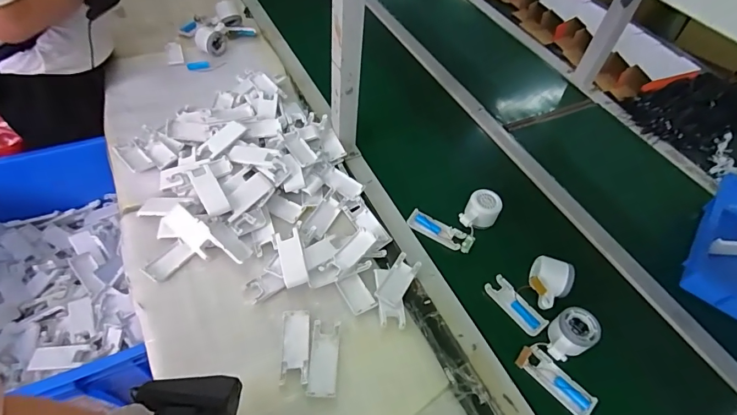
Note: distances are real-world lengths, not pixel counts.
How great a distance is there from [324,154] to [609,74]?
823 millimetres

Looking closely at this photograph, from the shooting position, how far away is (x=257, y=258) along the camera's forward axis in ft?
2.183

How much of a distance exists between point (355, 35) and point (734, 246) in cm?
77.7

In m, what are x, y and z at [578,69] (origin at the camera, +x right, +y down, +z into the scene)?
(0.554, -0.364, 1.071)

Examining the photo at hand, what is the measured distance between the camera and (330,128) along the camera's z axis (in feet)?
2.725

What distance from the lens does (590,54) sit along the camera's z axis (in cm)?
102.8

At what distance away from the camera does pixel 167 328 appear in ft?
1.939

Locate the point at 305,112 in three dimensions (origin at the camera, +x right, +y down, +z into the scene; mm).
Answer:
(-135, -204, 874)

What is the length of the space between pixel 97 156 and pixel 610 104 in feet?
3.980

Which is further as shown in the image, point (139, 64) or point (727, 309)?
point (139, 64)

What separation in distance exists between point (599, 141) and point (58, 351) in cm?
119.9

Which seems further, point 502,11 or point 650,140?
point 502,11

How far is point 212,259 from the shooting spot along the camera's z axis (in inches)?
26.06

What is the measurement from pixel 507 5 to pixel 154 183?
1.202m

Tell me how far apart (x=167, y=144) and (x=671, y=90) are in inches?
47.35

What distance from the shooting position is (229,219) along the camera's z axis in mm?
678

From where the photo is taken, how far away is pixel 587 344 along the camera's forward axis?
1.928 feet

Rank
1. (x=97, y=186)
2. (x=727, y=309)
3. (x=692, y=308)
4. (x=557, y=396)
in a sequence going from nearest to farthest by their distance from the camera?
(x=557, y=396) → (x=727, y=309) → (x=692, y=308) → (x=97, y=186)

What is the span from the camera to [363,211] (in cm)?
73.5

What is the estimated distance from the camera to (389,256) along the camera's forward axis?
692 mm

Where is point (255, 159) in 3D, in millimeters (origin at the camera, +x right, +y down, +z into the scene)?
(-201, -85, 725)

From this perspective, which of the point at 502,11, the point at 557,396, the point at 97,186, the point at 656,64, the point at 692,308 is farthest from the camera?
the point at 502,11

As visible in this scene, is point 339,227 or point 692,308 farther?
point 692,308
